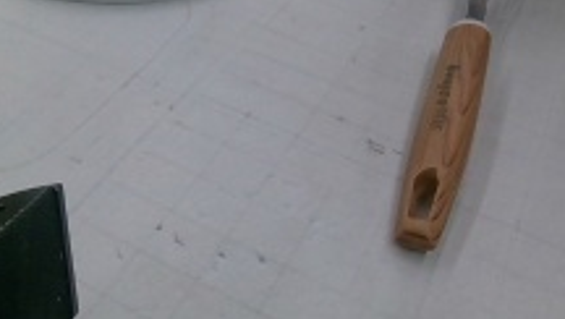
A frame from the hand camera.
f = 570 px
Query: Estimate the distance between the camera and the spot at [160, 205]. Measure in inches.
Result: 8.4
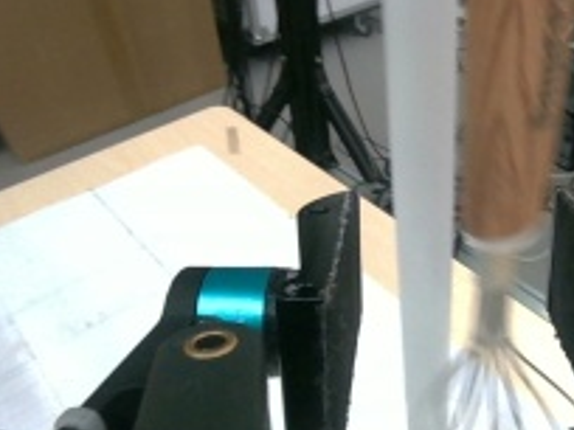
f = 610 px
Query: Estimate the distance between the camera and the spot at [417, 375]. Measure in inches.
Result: 8.9
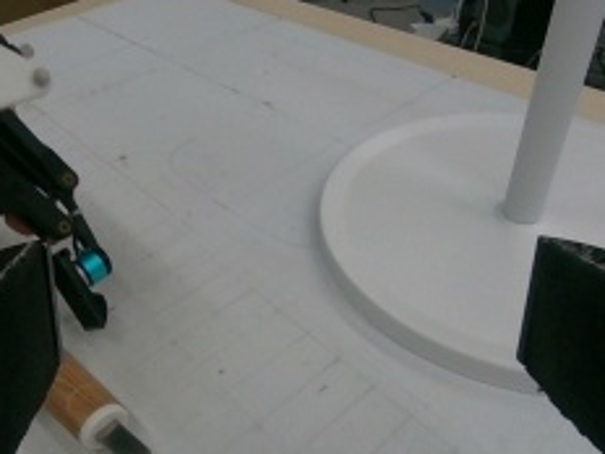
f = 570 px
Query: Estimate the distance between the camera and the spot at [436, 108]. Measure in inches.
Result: 16.5
